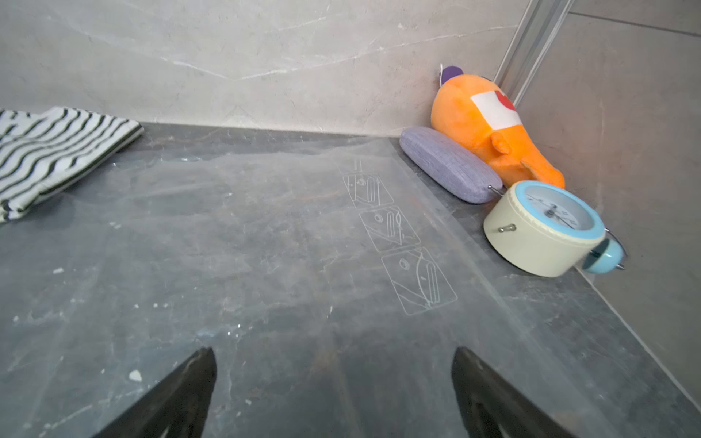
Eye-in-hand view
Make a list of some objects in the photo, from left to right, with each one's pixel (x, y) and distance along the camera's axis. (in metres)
1. clear plastic sheet: [332, 293], 0.207 m
2. purple fabric glasses case: [459, 171], 0.298 m
3. orange plush toy: [472, 111], 0.330 m
4. blue and cream alarm clock: [542, 229], 0.217 m

